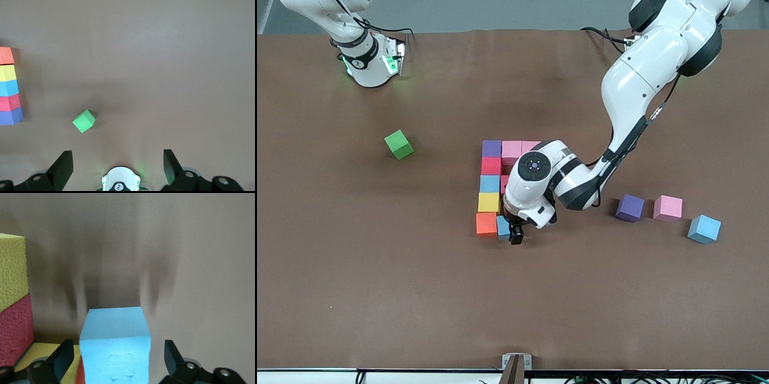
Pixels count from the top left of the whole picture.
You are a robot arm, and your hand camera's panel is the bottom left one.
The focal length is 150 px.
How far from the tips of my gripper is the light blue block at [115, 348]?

0.043 m

